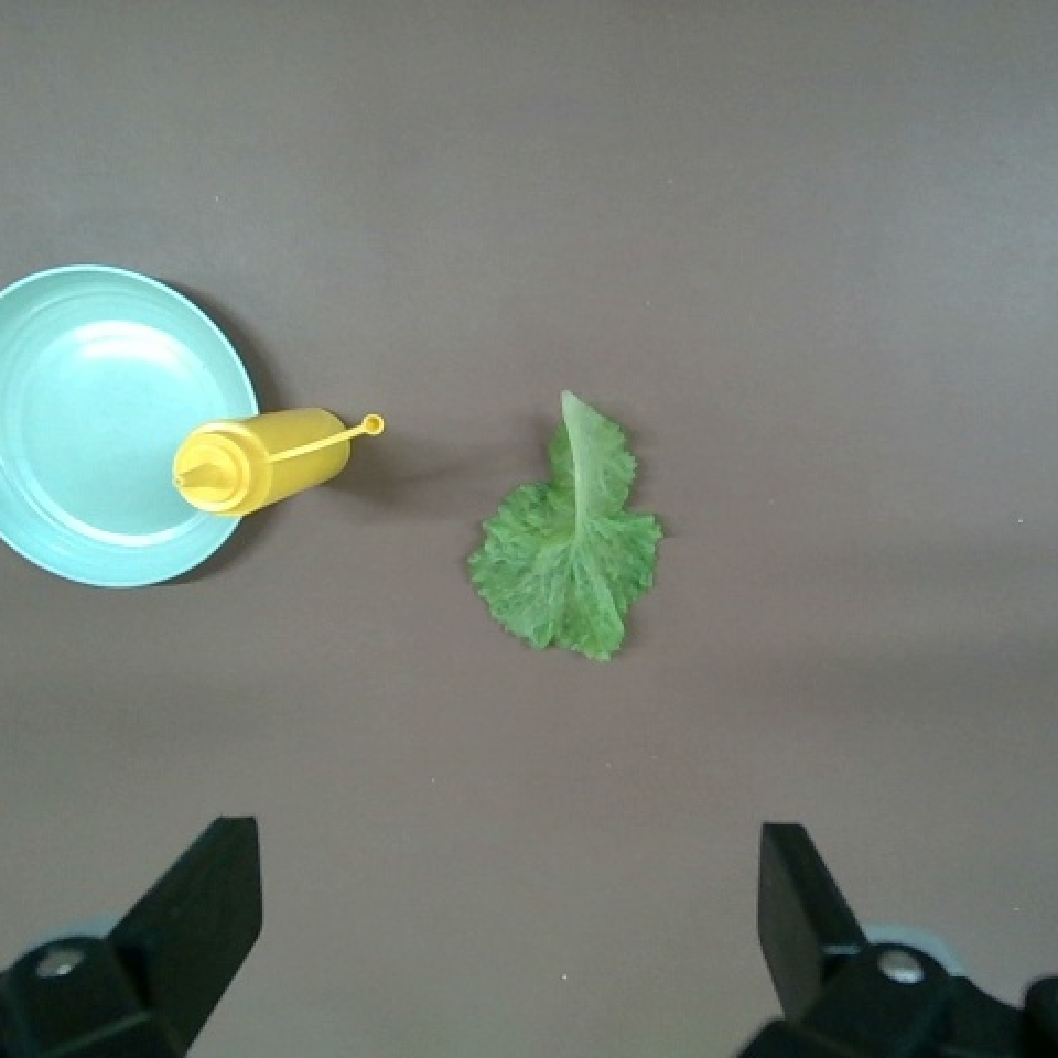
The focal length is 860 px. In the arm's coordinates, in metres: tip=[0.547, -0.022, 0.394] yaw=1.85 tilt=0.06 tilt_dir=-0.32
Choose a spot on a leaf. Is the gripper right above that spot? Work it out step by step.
Leaf: pixel (560, 567)
Where the gripper would land: (570, 529)
Offset right in the image ≈ -0.006 m
Offset up in the image ≈ -0.025 m
Image right, in the arm's axes = (cos(yaw), sin(yaw)) = (cos(1.85), sin(1.85)) = (-0.276, 0.961)
Image up, in the arm's axes = (-sin(yaw), cos(yaw)) = (-0.961, -0.276)
Move = offset right × image right + offset up × image up = -0.006 × (-0.276, 0.961) + (-0.025) × (-0.961, -0.276) = (0.026, 0.001) m
Goal = tip + move = (0.547, -0.022) + (0.026, 0.001) = (0.573, -0.021) m
Length of the move = √(0.026² + 0.001²) = 0.026 m
Lined up (within 0.02 m)? 0.026 ≥ 0.02, so no
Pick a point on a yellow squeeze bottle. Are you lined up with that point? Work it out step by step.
Yellow squeeze bottle: pixel (239, 463)
Where the gripper would land: (570, 529)
Offset right in the image ≈ -0.151 m
Offset up in the image ≈ 0.055 m
Image right, in the arm's axes = (cos(yaw), sin(yaw)) = (cos(1.85), sin(1.85)) = (-0.276, 0.961)
Image up, in the arm's axes = (-sin(yaw), cos(yaw)) = (-0.961, -0.276)
Move = offset right × image right + offset up × image up = -0.151 × (-0.276, 0.961) + 0.055 × (-0.961, -0.276) = (-0.011, -0.160) m
Goal = tip + move = (0.547, -0.022) + (-0.011, -0.160) = (0.536, -0.182) m
Length of the move = √((-0.011)² + (-0.160)²) = 0.160 m
Lined up (within 0.02 m)? 0.160 ≥ 0.02, so no
